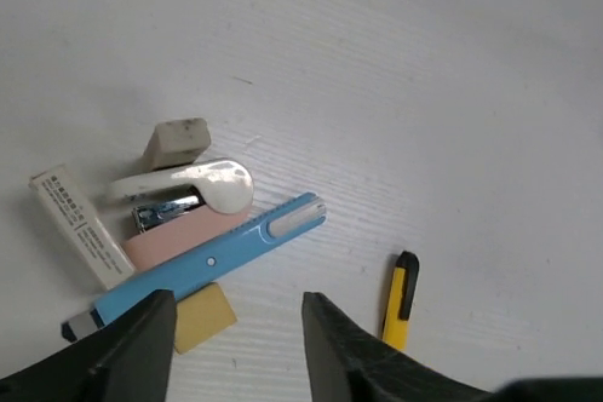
> Compared with the white eraser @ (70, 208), which side edge of the frame is the light blue pen-like cutter farther from, right or left?
(1) left (2) right
1
> Which way, rightward or leftward in the camera's view, must the light blue pen-like cutter be slid to knock into the white eraser?
(1) leftward (2) rightward
1
